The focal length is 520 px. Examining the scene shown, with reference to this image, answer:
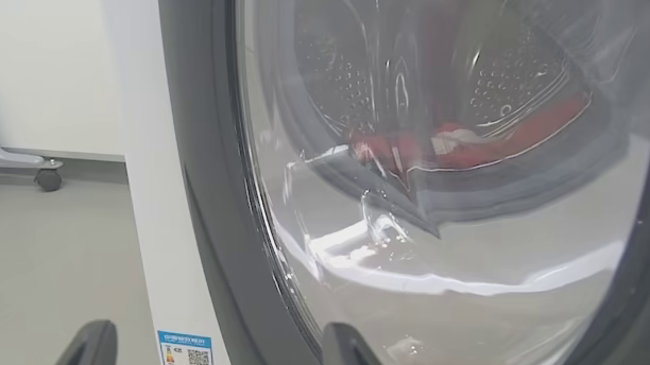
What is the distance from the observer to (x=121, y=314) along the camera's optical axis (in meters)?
0.73

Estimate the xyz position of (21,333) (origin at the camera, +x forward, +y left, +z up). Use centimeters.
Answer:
(68.6, 44.8, -22.3)

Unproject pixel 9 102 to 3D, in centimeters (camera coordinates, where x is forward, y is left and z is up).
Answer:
(104.8, 68.0, 17.9)

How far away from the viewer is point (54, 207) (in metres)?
1.00

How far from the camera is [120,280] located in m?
0.80

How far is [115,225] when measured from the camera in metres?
0.95

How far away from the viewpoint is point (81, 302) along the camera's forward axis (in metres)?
0.75

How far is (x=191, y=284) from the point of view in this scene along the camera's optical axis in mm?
509

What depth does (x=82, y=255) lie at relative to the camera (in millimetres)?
863

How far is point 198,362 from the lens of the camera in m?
0.56

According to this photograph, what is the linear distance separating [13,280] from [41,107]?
0.42 meters

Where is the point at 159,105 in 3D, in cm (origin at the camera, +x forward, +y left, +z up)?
(41.7, 13.4, 6.2)

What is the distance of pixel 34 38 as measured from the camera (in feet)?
3.22
